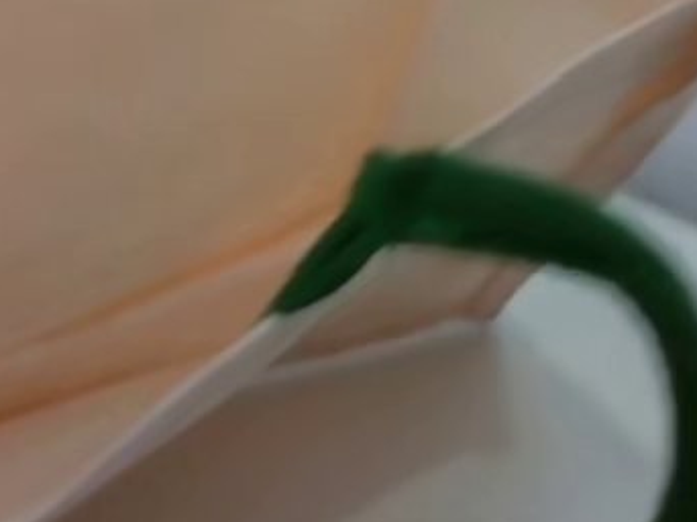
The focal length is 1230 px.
The depth of point x=33, y=45 is 29.0 cm.
Given point x=45, y=82 and point x=469, y=423, the farther one from the lens is point x=469, y=423.
Relative to the camera, point x=477, y=376 sits at a depth of 41.9 cm.
Point x=510, y=494 lies at roughly 36.8 cm from the camera.
Relative to the camera, point x=184, y=470 sits at a depth of 39.2 cm.
The Euclidean distance from point x=510, y=494 to point x=184, y=470 measures 10.4 cm.
